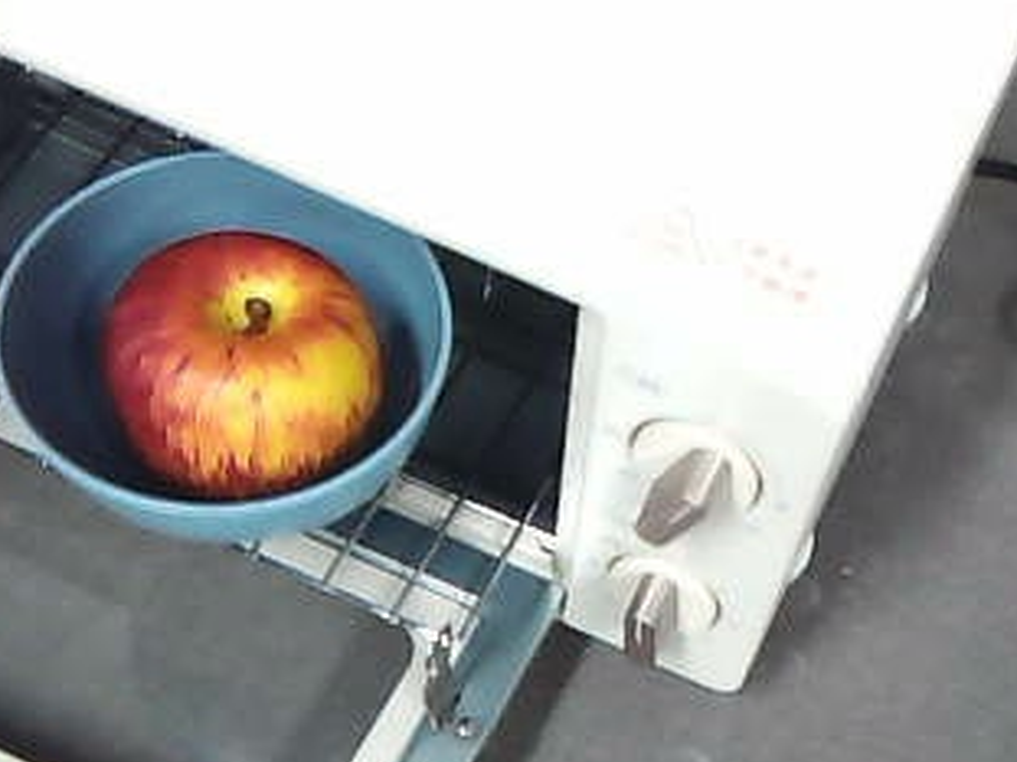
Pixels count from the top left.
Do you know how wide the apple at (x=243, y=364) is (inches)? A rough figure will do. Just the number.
3

